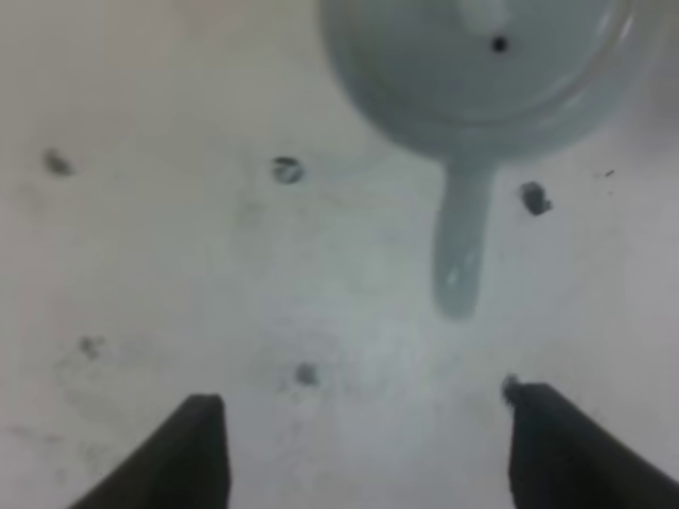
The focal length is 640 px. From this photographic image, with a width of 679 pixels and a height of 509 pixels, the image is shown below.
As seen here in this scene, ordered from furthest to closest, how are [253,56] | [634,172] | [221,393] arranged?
[221,393] > [253,56] > [634,172]

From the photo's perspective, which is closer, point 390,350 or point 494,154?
point 494,154

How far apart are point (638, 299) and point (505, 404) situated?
0.172 ft

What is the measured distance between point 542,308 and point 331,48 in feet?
0.328

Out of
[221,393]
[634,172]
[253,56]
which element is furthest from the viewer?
[221,393]

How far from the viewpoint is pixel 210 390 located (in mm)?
236

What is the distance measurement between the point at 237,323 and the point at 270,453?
0.052 m

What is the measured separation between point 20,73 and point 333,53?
0.371ft

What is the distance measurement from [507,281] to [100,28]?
15.3 cm

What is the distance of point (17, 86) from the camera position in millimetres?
224

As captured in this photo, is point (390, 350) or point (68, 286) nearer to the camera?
point (390, 350)

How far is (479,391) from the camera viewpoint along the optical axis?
20.8cm

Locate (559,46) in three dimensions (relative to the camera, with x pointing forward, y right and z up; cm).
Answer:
(17.3, 6.0, 5.7)

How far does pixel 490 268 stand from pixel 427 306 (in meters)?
0.024

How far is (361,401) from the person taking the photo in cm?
22.2

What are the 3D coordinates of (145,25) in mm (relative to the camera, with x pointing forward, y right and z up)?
(205, -61, 74)

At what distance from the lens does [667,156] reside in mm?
173

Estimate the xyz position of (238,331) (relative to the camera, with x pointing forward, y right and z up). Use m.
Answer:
(0.225, -0.035, -0.026)

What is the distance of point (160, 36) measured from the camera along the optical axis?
8.04 inches

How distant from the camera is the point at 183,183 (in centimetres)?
21.5

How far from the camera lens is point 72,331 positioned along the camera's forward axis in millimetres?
245

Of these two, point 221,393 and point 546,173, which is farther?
point 221,393

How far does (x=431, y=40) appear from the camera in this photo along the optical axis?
181 millimetres
